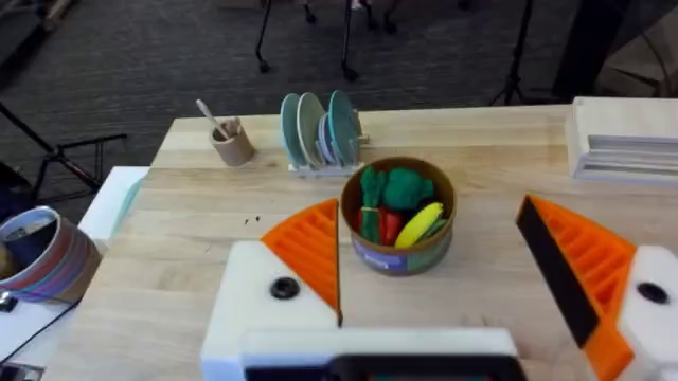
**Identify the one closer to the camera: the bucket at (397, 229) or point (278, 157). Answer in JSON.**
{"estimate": "bucket at (397, 229)"}

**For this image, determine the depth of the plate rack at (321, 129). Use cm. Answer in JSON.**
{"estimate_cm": 58.6}

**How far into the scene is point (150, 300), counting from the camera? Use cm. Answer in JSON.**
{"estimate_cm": 56.6}

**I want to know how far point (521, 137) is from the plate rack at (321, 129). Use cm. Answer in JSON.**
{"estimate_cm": 31.5}

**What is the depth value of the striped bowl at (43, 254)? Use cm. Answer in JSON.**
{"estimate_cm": 64.1}

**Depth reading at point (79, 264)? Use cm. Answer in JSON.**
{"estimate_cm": 69.7}

